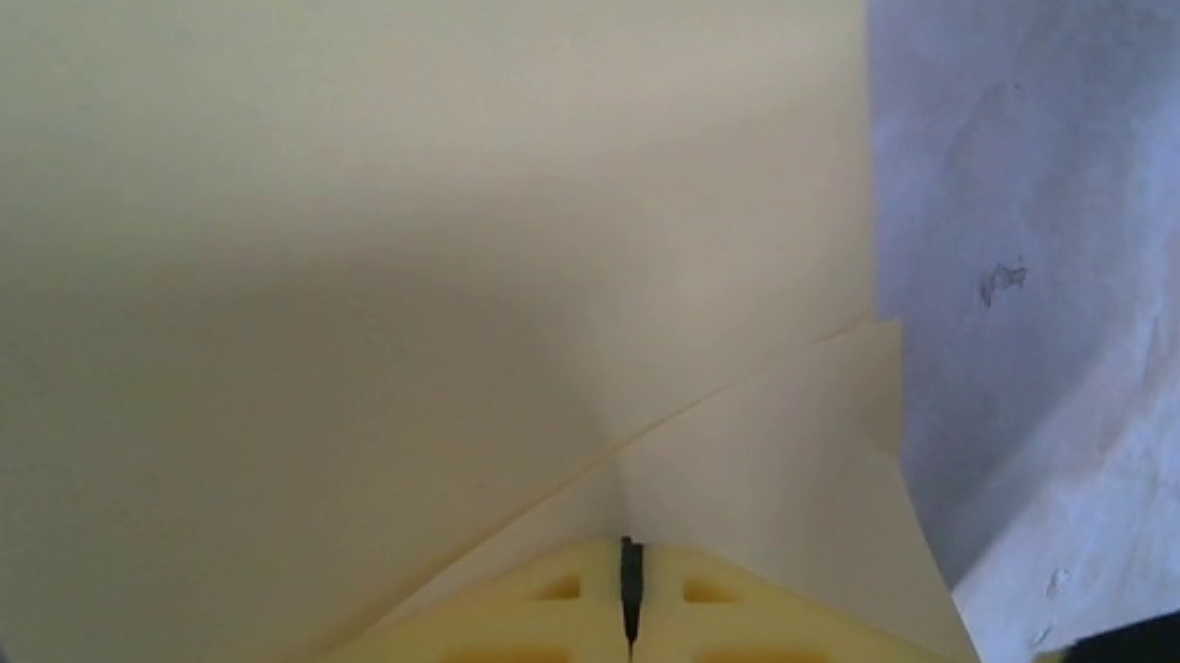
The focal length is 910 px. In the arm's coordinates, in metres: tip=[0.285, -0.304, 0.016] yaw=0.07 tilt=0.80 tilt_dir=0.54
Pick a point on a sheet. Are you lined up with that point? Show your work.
Sheet: at (363, 160)
Where the gripper would land if lowered vertically: (609, 579)
Offset right in the picture ≈ -0.027 m
Offset up in the picture ≈ 0.044 m
Picture right, in the arm's axes = (cos(yaw), sin(yaw)) = (cos(0.07), sin(0.07)) = (0.998, 0.070)
Picture up, in the arm's axes = (-sin(yaw), cos(yaw)) = (-0.070, 0.998)
Move = offset right · picture right + offset up · picture up = -0.027 · (0.998, 0.070) + 0.044 · (-0.070, 0.998) = (-0.030, 0.042) m
Goal = tip + move = (0.285, -0.304) + (-0.030, 0.042) = (0.255, -0.262) m
Distance to move = √((-0.030)² + 0.042²) = 0.052 m
Lined up (within 0.02 m)? 0.052 ≥ 0.02, so no
